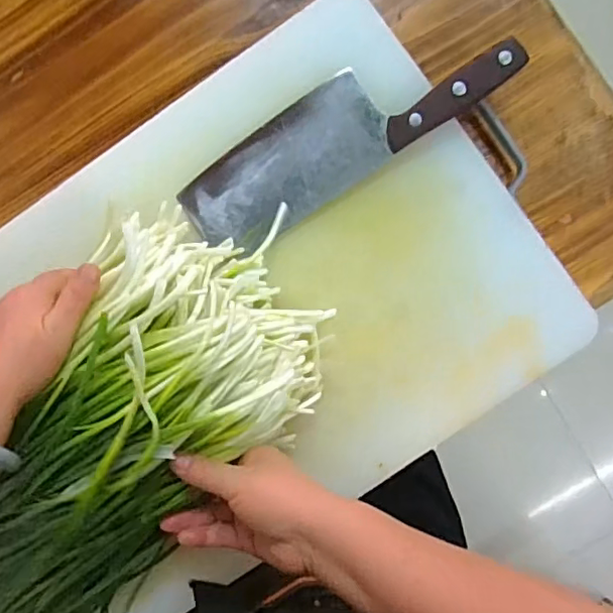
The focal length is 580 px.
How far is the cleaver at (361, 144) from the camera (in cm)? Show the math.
Endpoints: (206, 241), (512, 39)
Physical size: about 31.0 cm
Size in pixels = sqrt((512 - 206)^2 + (241 - 39)^2) = 367 px
Distance from the camera = focal length * physical size / size in pixels = 580 * 31.0 / 367 = 49.0 cm
